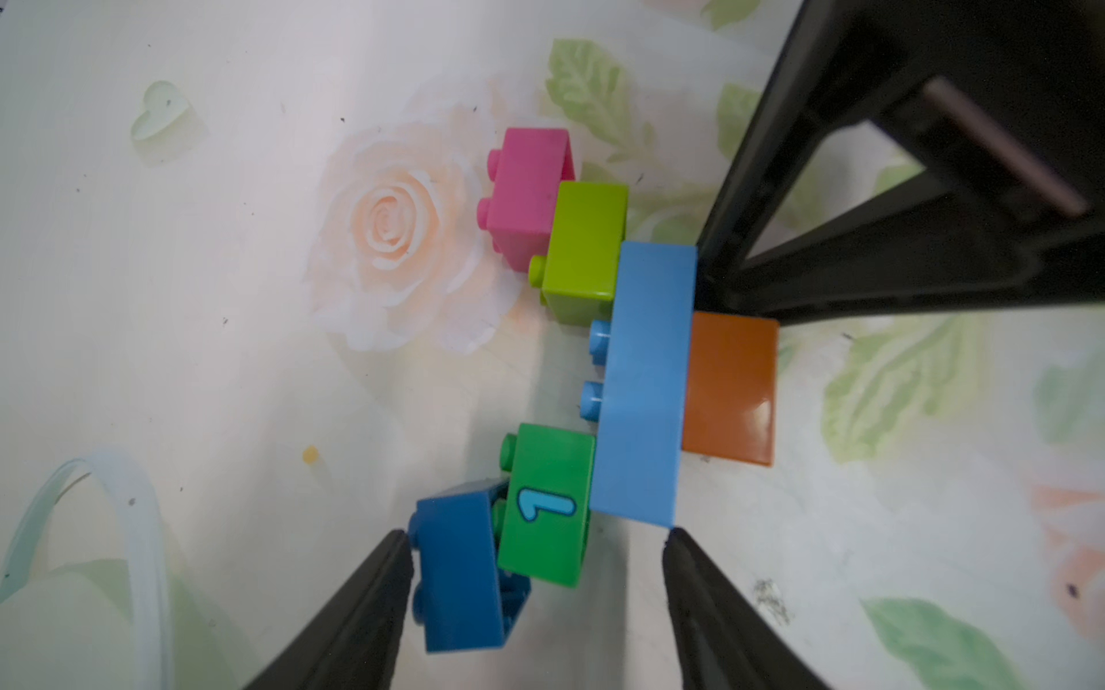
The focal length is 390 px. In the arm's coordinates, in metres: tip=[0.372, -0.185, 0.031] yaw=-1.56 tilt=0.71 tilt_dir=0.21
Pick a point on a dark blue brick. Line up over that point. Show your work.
Dark blue brick: at (461, 579)
Spot straight below the gripper: (541, 552)
Offset right in the picture ≈ -0.020 m
Offset up in the picture ≈ -0.006 m
Picture right, in the arm's axes = (cos(yaw), sin(yaw)) = (cos(-1.56), sin(-1.56)) = (0.011, -1.000)
Picture up, in the arm's axes = (-sin(yaw), cos(yaw)) = (1.000, 0.011)
Move = offset right × picture right + offset up × picture up = -0.020 × (0.011, -1.000) + (-0.006) × (1.000, 0.011) = (-0.006, 0.020) m
Target = tip + move = (0.372, -0.185) + (-0.006, 0.020) = (0.366, -0.165) m
Length of the move = √((-0.006)² + 0.020²) = 0.021 m
Already lined up (within 0.02 m)? 0.021 ≥ 0.02, so no
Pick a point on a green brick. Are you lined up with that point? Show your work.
Green brick: at (547, 502)
Spot straight below the gripper: (541, 552)
Offset right in the picture ≈ 0.002 m
Offset up in the picture ≈ 0.011 m
Picture right, in the arm's axes = (cos(yaw), sin(yaw)) = (cos(-1.56), sin(-1.56)) = (0.011, -1.000)
Picture up, in the arm's axes = (-sin(yaw), cos(yaw)) = (1.000, 0.011)
Move = offset right × picture right + offset up × picture up = 0.002 × (0.011, -1.000) + 0.011 × (1.000, 0.011) = (0.011, -0.002) m
Target = tip + move = (0.372, -0.185) + (0.011, -0.002) = (0.383, -0.187) m
Length of the move = √(0.011² + (-0.002)²) = 0.011 m
Lined up (within 0.02 m)? 0.011 < 0.02, so yes
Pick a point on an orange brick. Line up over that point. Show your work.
Orange brick: at (730, 388)
Spot straight below the gripper: (541, 552)
Offset right in the picture ≈ 0.045 m
Offset up in the picture ≈ 0.036 m
Picture right, in the arm's axes = (cos(yaw), sin(yaw)) = (cos(-1.56), sin(-1.56)) = (0.011, -1.000)
Picture up, in the arm's axes = (-sin(yaw), cos(yaw)) = (1.000, 0.011)
Move = offset right × picture right + offset up × picture up = 0.045 × (0.011, -1.000) + 0.036 × (1.000, 0.011) = (0.036, -0.045) m
Target = tip + move = (0.372, -0.185) + (0.036, -0.045) = (0.408, -0.230) m
Length of the move = √(0.036² + (-0.045)²) = 0.058 m
Already lined up (within 0.02 m)? 0.058 ≥ 0.02, so no
